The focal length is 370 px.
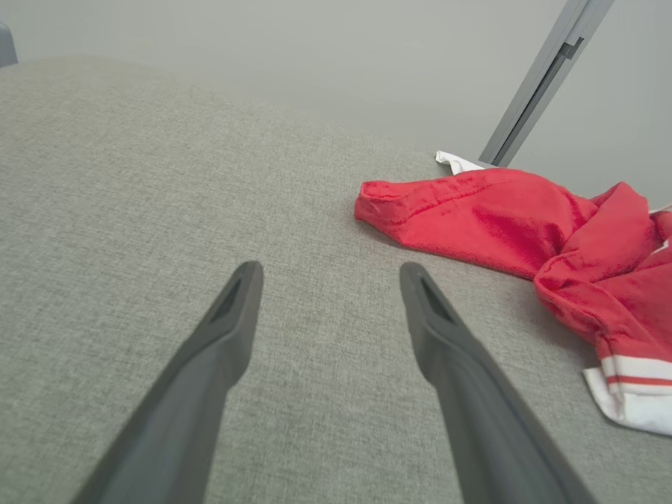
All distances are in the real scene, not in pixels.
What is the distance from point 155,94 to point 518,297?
34.8 centimetres

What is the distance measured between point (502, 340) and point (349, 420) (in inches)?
4.02

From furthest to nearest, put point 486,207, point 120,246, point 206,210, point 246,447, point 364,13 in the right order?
point 364,13 → point 486,207 → point 206,210 → point 120,246 → point 246,447

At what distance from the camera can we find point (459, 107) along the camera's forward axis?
671 mm

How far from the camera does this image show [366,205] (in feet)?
0.766

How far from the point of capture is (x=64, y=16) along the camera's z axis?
66.6cm

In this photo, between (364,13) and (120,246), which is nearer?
(120,246)

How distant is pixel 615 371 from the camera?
0.185 metres

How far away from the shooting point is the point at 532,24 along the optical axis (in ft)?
1.894

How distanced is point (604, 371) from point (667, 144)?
29.02 inches

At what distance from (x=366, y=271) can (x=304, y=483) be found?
11.3 centimetres

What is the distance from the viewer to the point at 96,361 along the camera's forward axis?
0.144m

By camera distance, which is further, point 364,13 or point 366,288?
point 364,13

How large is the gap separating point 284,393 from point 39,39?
942mm

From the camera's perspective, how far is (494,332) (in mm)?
203

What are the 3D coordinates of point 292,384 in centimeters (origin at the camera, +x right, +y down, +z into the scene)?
(-1.8, 5.6, 15.5)

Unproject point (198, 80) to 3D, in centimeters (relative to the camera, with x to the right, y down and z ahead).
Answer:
(-15.0, -18.9, 40.1)

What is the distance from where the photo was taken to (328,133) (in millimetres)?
362

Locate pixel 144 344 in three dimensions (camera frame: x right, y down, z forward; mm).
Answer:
(-79, 38, 153)

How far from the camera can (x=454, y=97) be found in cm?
66.1

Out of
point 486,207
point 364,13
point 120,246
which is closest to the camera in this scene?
point 120,246

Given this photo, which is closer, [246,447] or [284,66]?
[246,447]

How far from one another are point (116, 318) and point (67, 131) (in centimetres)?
17.5
